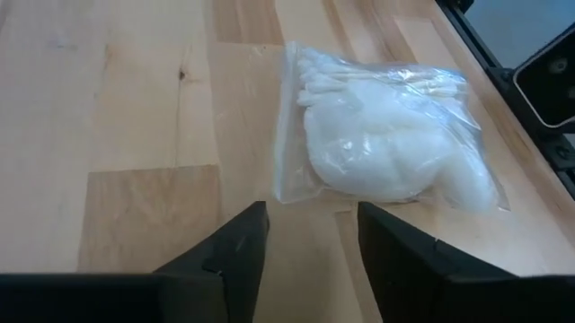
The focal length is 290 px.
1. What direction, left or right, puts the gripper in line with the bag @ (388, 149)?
Right
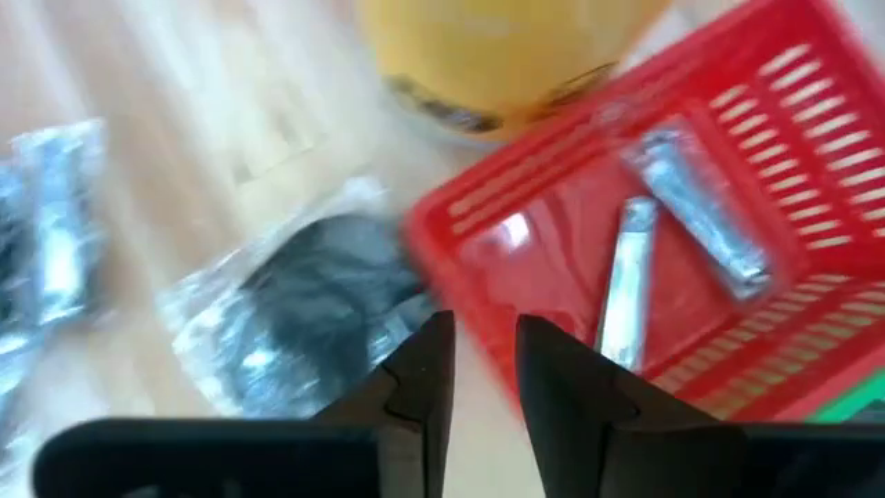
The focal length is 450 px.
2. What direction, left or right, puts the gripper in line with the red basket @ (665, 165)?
Right
